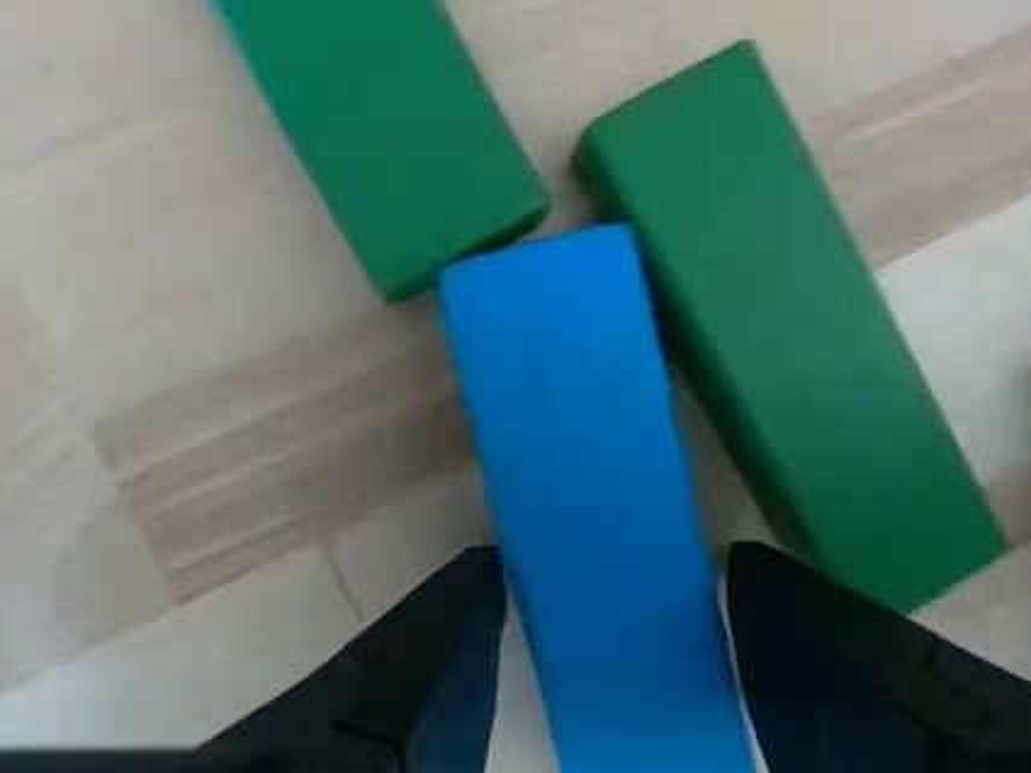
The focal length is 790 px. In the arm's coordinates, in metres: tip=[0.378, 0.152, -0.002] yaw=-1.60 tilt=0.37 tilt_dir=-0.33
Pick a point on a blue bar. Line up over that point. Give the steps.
Blue bar: pixel (594, 535)
Where the gripper would land: (601, 575)
Gap right in the picture: about -0.004 m
Gap up in the picture: about 0.007 m
Picture right, in the arm's axes = (cos(yaw), sin(yaw)) = (cos(-1.60), sin(-1.60)) = (-0.029, -1.000)
Picture up, in the arm's axes = (-sin(yaw), cos(yaw)) = (1.000, -0.029)
Move = gap right * picture right + gap up * picture up = -0.004 * (-0.029, -1.000) + 0.007 * (1.000, -0.029) = (0.007, 0.004) m
Goal = tip + move = (0.378, 0.152) + (0.007, 0.004) = (0.385, 0.156) m
Distance to move = sqrt(0.007^2 + 0.004^2) = 0.008 m
Lined up before moving (within 0.02 m)? 0.008 < 0.02, so yes
